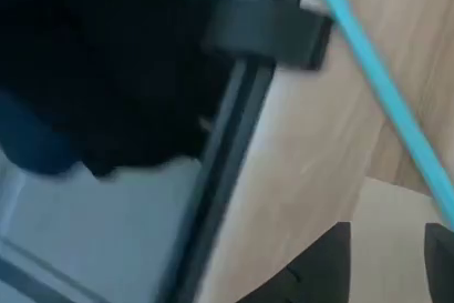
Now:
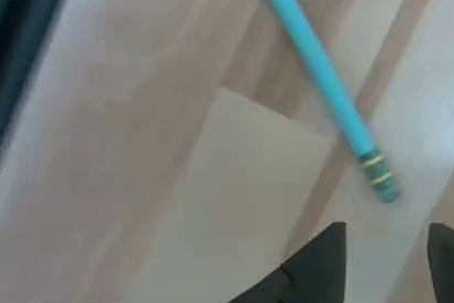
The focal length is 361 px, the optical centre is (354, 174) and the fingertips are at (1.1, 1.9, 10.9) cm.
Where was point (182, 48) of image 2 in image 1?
[332, 152]
